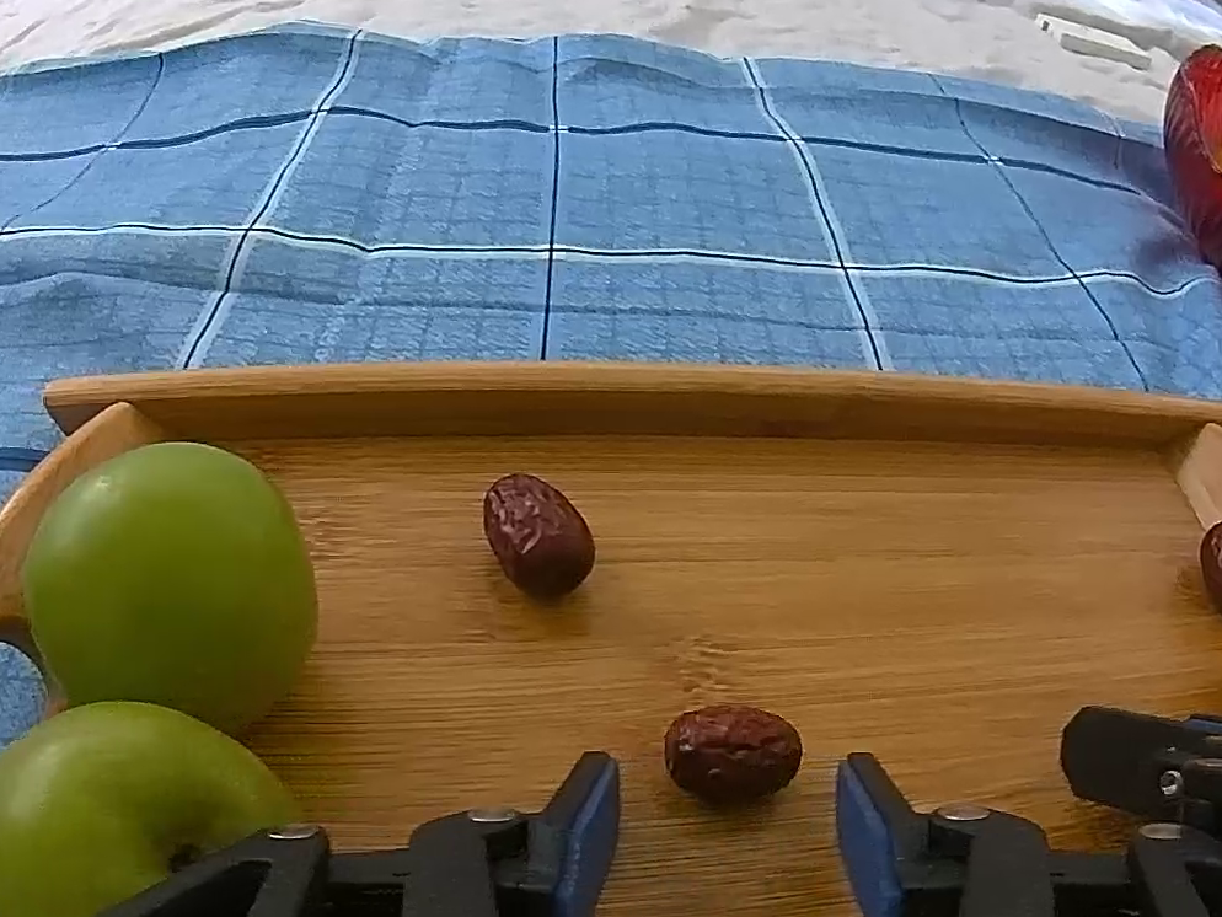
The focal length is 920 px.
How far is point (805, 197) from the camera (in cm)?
36.5
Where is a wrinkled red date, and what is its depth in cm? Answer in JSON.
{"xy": [733, 751], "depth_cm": 17.0}
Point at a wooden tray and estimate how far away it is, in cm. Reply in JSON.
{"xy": [641, 398], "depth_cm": 23.4}
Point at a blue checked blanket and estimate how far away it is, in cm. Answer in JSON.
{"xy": [493, 183], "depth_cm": 32.6}
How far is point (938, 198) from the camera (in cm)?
39.1
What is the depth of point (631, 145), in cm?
36.5
